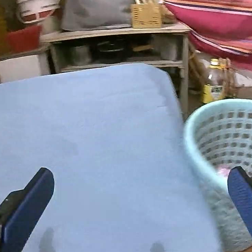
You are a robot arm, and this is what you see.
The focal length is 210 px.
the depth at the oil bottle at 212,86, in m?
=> 1.234 meters or so.
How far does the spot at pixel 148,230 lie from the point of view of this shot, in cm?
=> Depth: 20.5 centimeters.
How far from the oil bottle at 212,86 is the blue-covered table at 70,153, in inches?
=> approx 45.1 inches
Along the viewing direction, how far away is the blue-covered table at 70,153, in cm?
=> Around 32.6 centimeters.
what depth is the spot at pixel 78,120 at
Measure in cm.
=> Approximately 40.8 centimeters.
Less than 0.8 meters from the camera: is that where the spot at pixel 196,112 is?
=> yes
